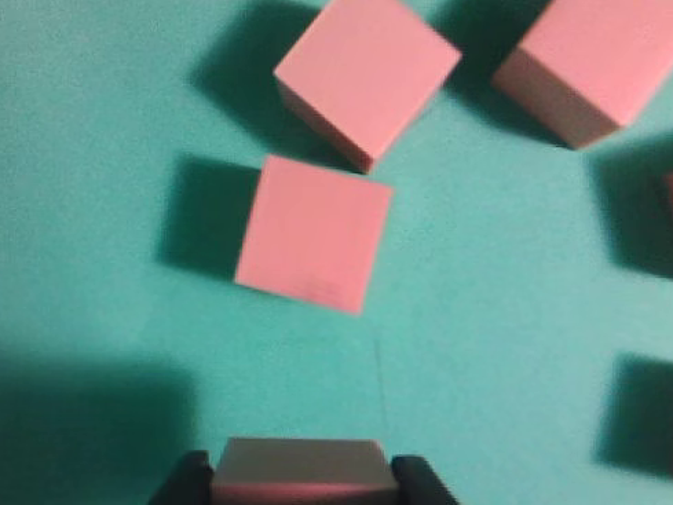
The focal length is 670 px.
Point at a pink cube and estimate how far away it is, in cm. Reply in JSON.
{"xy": [368, 63], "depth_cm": 15.2}
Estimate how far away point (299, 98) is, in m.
0.156
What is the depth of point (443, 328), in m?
0.183
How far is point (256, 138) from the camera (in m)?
0.182
